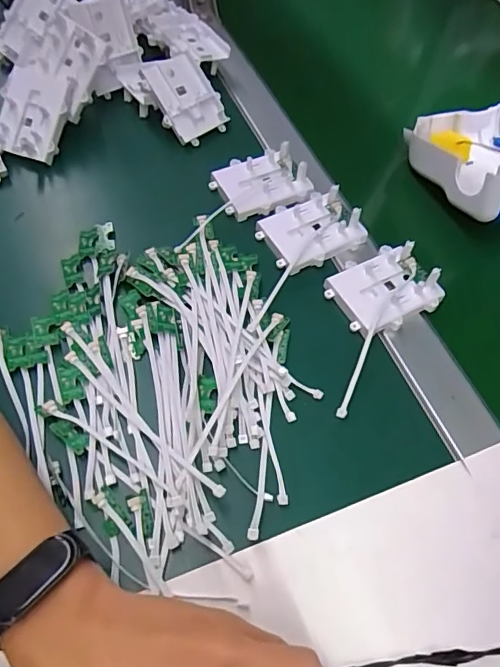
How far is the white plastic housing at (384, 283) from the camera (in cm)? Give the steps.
Edge pixels: (350, 321), (440, 269)
True size ≈ 8.7 cm
Size in pixels = √((440 − 350)² + (321 − 269)²) = 104 px
Focal length ≈ 500 px
Distance from the camera = focal length × true size ÷ size in pixels = 500 × 8.7 ÷ 104 = 41.8 cm
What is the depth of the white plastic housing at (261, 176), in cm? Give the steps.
Edge pixels: (220, 195), (306, 165)
True size ≈ 8.7 cm
Size in pixels = √((306 − 220)² + (195 − 165)²) = 91 px
Distance from the camera = focal length × true size ÷ size in pixels = 500 × 8.7 ÷ 91 = 47.8 cm
